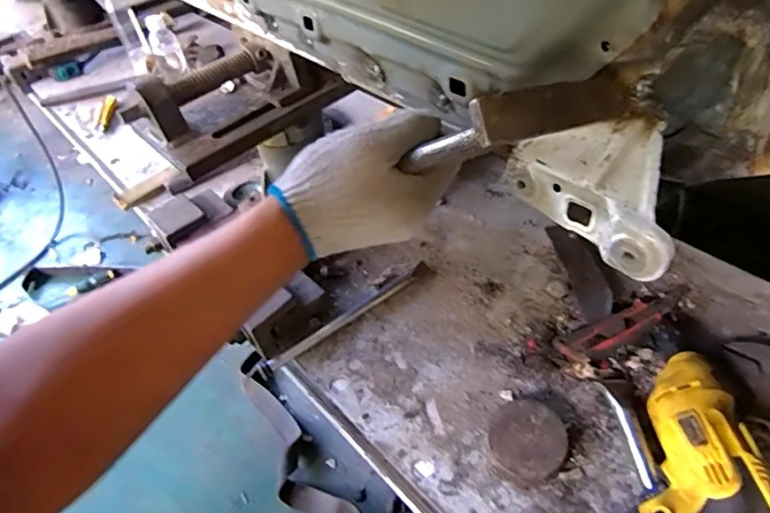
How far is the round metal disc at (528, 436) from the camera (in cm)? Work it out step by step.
Edge pixels: (528, 398), (528, 484)
Physical size ≈ 9.1 cm
Apparent size = 484 - 398 = 86 px
Focal length ≈ 540 px
Depth = focal length × physical size / apparent size = 540 × 9.1 / 86 = 57.1 cm
